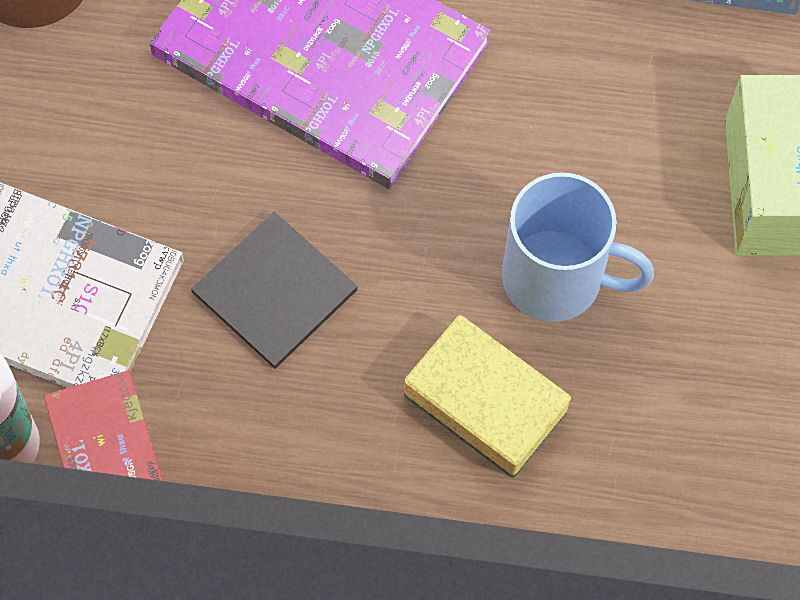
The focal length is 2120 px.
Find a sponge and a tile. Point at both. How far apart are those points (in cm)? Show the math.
Sponge: at (486, 396), depth: about 159.0 cm
Tile: at (274, 289), depth: about 164.8 cm
Offset across the image: about 18.1 cm
Depth offset = 164.8 - 159.0 = 5.8 cm
Distance = sqrt(offset across the image^2 + depth offset^2) = sqrt(18.1^2 + 5.8^2) = 19.0 cm
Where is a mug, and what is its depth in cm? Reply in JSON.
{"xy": [564, 237], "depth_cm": 167.3}
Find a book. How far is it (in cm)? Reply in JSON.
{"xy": [330, 68], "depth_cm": 170.5}
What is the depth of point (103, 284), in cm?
163.8
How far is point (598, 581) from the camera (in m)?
1.126
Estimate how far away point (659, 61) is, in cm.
173.6
